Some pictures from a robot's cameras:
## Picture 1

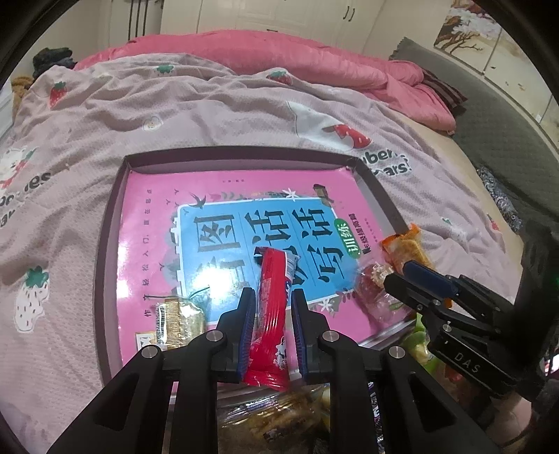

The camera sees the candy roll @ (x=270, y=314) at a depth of 12.3cm.
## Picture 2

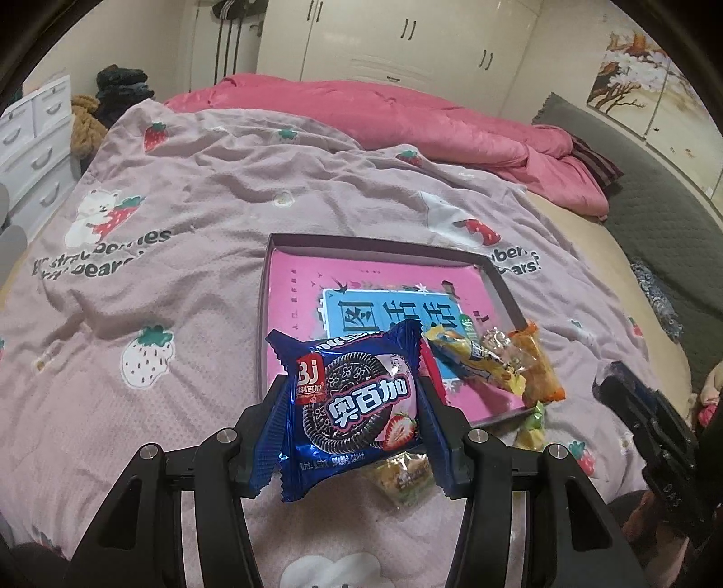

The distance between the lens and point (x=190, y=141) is 38.5cm.
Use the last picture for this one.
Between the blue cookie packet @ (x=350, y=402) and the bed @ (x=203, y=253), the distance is 26.2cm.
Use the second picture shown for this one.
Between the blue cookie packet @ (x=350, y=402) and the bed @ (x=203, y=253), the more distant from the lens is the bed.
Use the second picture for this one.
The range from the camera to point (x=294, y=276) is 29.8cm.
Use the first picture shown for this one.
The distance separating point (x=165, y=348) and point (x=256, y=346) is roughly 5.6cm.
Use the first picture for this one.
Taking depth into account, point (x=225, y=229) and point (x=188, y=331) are 10.2cm apart.
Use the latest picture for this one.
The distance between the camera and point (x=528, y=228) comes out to 50.0cm.
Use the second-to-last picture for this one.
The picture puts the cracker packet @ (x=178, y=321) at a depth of 12.0cm.
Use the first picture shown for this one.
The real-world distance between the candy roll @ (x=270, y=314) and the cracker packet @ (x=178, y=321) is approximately 5.9cm.
